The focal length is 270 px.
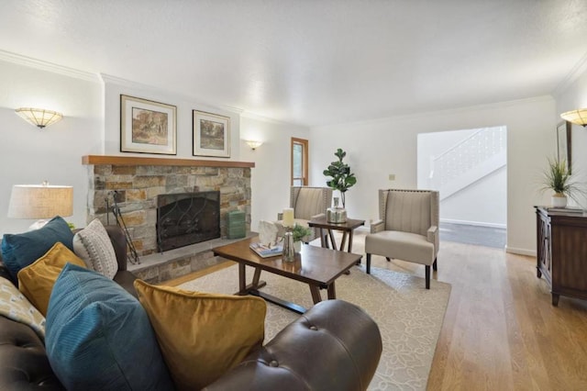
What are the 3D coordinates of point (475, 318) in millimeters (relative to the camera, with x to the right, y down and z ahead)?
(1549, 1041, 2283)

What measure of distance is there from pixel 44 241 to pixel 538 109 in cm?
562

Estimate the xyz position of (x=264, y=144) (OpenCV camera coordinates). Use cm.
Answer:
(-56, -99, 523)

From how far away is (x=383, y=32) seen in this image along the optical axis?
2055 mm

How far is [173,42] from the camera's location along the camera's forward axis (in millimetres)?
2229

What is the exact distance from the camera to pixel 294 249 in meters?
2.32

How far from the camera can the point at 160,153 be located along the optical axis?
353 centimetres

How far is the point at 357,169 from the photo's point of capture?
5.70 metres

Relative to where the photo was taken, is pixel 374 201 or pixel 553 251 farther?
pixel 374 201

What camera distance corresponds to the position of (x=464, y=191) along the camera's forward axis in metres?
6.65

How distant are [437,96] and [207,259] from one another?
3.88 metres

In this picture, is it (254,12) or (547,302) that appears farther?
(547,302)

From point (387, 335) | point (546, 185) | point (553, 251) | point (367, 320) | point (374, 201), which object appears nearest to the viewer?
point (367, 320)

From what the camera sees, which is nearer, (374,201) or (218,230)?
(218,230)

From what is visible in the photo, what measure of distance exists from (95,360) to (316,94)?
12.0 feet

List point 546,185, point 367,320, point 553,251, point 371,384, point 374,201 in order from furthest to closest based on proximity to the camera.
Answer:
1. point 374,201
2. point 546,185
3. point 553,251
4. point 371,384
5. point 367,320

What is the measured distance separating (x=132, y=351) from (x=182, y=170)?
3.28 metres

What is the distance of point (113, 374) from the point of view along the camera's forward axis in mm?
601

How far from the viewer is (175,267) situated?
320 cm

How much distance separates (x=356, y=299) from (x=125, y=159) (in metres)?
2.91

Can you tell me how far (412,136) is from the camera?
5.00 metres

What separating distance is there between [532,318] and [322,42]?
9.50 ft

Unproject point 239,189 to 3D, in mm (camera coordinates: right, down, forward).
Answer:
(-884, -98, 4422)
